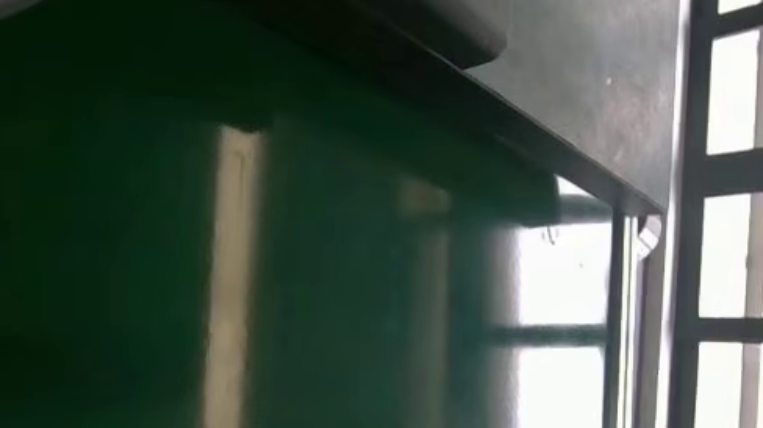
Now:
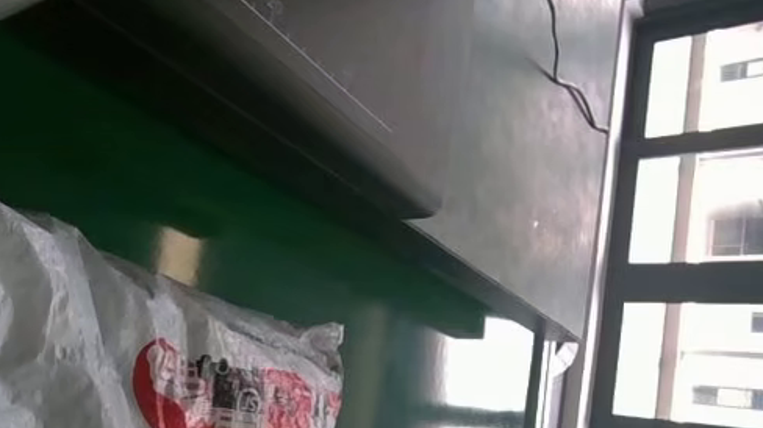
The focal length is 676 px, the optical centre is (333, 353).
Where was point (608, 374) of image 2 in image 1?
[692, 273]
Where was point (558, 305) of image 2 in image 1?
[639, 172]
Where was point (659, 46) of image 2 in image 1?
out of view
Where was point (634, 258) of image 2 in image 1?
[712, 149]
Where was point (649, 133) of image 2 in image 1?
[723, 7]
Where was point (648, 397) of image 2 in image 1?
[736, 299]
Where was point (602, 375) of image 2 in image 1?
[685, 274]
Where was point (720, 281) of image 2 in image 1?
out of view
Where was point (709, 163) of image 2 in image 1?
out of view
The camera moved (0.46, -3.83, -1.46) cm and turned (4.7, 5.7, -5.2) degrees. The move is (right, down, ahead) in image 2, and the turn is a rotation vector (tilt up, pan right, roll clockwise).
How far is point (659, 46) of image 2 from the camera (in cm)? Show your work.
Same point in image 1: out of view, so can't triangulate
Estimated depth ≈ 252.3 cm
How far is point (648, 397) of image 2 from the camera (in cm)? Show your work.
Same point in image 1: (736, 299)
Lens distortion: small
Without the rotation = (736, 299) rotated by (-4.7, -5.7, 5.2) degrees = (650, 388)
Shift in y = 388 − 397 = -9 px, too small to triangulate
Estimated depth ≈ 246.3 cm
